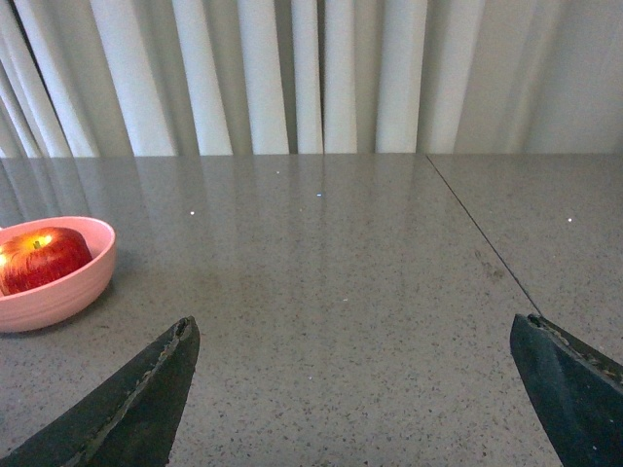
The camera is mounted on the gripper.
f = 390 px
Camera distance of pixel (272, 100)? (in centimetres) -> 68.4 centimeters
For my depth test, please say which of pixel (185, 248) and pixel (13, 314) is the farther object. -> pixel (185, 248)
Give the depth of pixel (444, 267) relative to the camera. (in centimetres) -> 39.8 centimeters
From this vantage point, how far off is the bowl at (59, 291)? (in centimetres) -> 29.3 centimeters
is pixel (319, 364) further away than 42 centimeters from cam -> nope
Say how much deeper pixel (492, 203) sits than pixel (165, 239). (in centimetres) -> 6.9 centimeters
